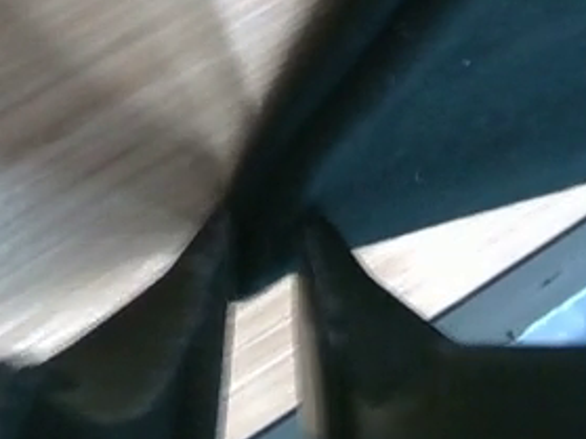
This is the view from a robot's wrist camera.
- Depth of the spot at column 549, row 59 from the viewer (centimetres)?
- ~15.7 centimetres.
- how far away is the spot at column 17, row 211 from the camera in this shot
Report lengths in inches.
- ~4.5 inches.
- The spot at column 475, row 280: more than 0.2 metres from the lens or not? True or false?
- True.
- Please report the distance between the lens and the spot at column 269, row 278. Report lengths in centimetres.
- ~16.3 centimetres.
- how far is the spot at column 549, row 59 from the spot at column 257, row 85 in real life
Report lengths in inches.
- ~2.6 inches.
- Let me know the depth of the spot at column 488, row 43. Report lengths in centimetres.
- ~14.0 centimetres.
